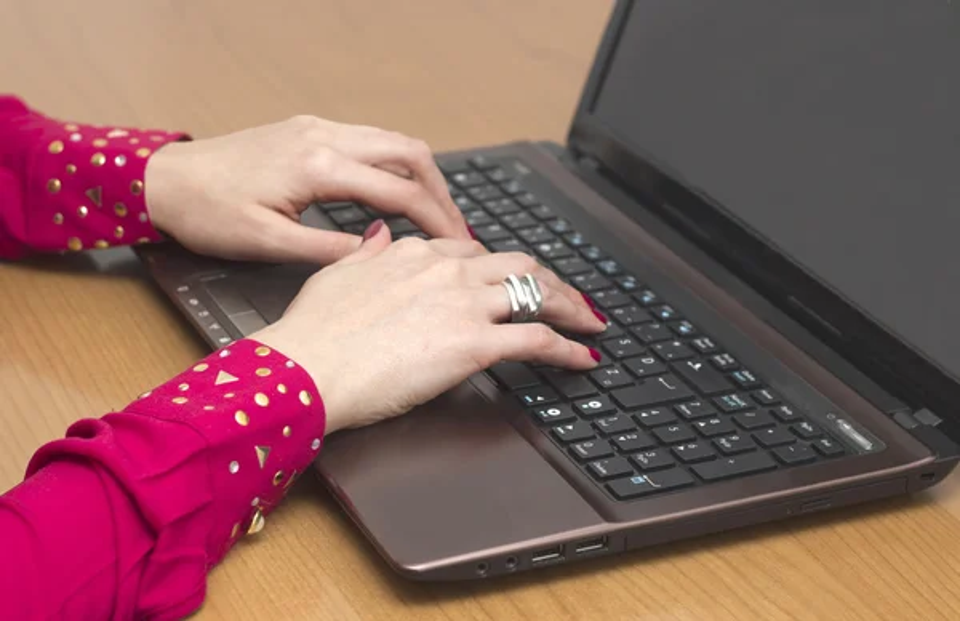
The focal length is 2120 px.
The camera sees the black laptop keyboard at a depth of 1.041 m.
